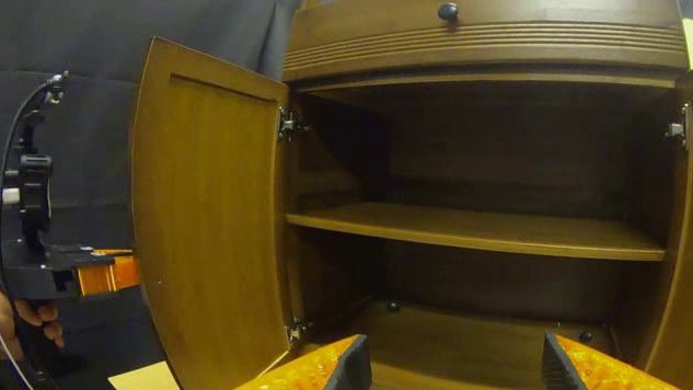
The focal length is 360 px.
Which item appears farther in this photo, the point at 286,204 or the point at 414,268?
the point at 414,268

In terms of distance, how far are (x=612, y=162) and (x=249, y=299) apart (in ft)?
2.417

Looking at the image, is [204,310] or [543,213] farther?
[543,213]

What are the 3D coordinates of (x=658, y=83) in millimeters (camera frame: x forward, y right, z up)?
(248, 321, 143)

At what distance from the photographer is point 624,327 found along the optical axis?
425 mm

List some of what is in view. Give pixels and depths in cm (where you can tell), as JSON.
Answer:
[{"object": "dark knob", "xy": [448, 13], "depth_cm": 35.6}, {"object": "empty shelves", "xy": [484, 229]}, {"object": "brown wooden shoe cabinet", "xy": [484, 37], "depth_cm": 34.4}]

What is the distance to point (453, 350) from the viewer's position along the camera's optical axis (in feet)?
1.987

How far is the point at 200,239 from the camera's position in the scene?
0.459 meters

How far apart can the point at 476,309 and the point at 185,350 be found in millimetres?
667

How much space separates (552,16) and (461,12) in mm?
111

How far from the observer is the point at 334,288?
0.718m

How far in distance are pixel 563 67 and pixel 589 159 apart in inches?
15.17

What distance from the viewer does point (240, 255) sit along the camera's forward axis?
51.9 cm

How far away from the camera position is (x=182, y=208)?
1.420ft

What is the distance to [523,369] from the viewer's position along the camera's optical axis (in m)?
0.492

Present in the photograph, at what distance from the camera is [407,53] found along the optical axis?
0.400 meters

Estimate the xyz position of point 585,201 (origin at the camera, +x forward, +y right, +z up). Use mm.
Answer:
(594, 479, -15)

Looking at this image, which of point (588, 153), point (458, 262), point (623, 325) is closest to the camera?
point (623, 325)
